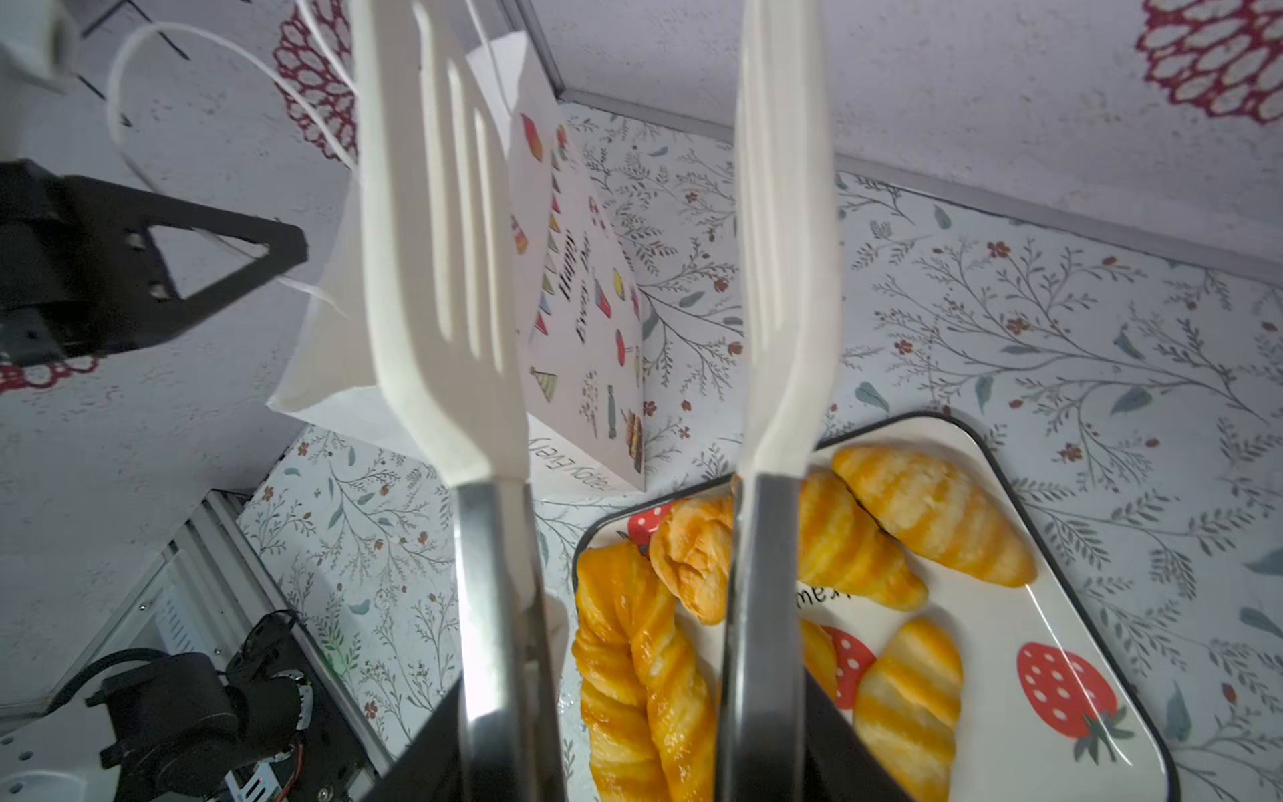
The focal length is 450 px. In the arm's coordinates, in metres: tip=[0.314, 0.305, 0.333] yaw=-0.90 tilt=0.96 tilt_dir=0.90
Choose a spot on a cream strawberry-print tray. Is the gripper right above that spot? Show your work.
Cream strawberry-print tray: at (1058, 736)
Spot straight below the gripper: (752, 631)
Error right in the picture ≈ 0.187 m
Error up in the picture ≈ -0.058 m
Picture right, in the arm's axes = (cos(yaw), sin(yaw)) = (cos(-0.90), sin(-0.90)) = (0.622, -0.783)
Picture up, in the arm's axes = (-sin(yaw), cos(yaw)) = (0.783, 0.622)
Move = error right × picture right + error up × picture up = 0.187 × (0.622, -0.783) + (-0.058) × (0.783, 0.622) = (0.071, -0.182) m
Goal = tip + move = (0.314, 0.305) + (0.071, -0.182) = (0.385, 0.123) m
Length of the move = √(0.071² + (-0.182)²) = 0.195 m
Lined up (within 0.02 m)? 0.195 ≥ 0.02, so no
